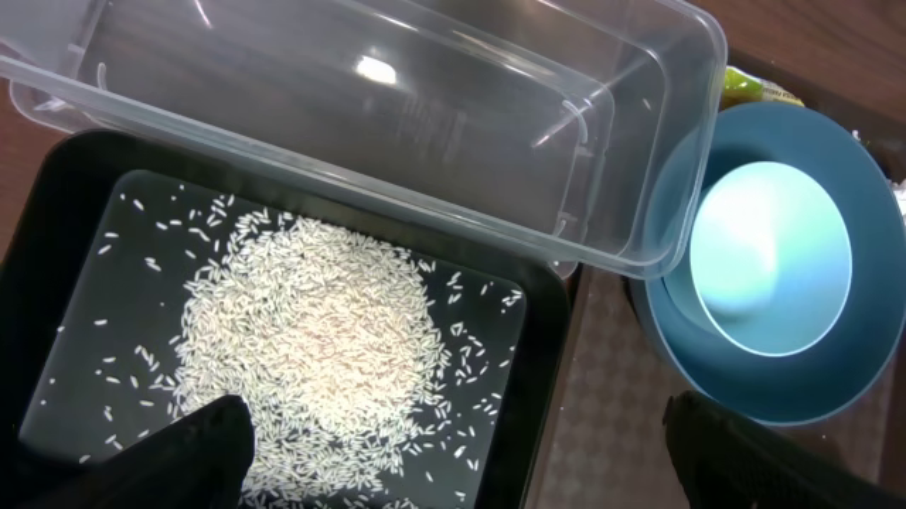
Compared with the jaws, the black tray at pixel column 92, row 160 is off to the left.
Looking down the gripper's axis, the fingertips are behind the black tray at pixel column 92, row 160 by 16 centimetres.
